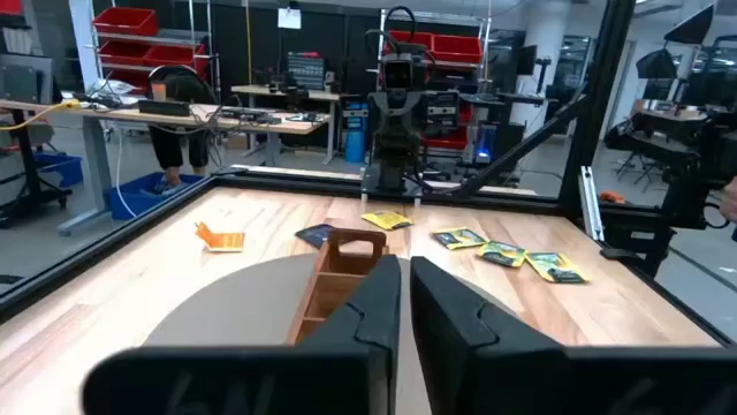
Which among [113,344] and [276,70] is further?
[276,70]

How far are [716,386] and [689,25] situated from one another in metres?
5.659

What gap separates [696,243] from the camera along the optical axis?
9.534 feet

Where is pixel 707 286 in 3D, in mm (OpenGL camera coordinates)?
(2085, -468, -2289)

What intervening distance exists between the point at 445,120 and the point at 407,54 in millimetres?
120

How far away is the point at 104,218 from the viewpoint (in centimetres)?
253.5

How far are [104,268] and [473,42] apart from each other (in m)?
4.256

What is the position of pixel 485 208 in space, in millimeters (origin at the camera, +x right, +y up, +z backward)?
(234, 6, -767)

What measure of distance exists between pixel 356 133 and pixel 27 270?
3.092 m

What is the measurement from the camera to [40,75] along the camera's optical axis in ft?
6.582

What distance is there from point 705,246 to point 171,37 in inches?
218.03

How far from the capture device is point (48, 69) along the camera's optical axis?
6.540 ft

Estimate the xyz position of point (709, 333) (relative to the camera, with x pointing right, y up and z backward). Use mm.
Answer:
(383, -139, -419)

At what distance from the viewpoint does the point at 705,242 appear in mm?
2944

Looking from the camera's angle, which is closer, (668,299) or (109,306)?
(109,306)

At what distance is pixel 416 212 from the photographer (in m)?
0.714

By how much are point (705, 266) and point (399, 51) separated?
9.745 feet

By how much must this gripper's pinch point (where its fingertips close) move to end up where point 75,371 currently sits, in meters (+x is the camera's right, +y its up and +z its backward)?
(-0.251, -0.111, -0.190)

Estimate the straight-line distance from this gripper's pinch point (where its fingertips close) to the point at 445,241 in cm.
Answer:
49.9

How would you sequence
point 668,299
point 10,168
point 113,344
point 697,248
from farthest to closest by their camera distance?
point 697,248
point 10,168
point 668,299
point 113,344

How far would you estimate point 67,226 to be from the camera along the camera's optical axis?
7.545 feet

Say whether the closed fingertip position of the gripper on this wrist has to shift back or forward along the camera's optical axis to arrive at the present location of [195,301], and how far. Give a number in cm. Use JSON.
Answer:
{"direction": "forward", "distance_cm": 29.0}

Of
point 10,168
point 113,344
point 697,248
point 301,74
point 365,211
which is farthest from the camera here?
point 301,74

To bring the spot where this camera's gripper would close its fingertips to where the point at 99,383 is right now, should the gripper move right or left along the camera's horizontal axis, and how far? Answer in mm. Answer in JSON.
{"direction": "left", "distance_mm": 36}

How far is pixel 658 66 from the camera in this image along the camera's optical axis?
167.29 inches

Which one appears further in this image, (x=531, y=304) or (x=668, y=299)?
(x=668, y=299)

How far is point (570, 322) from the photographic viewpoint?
0.418 m
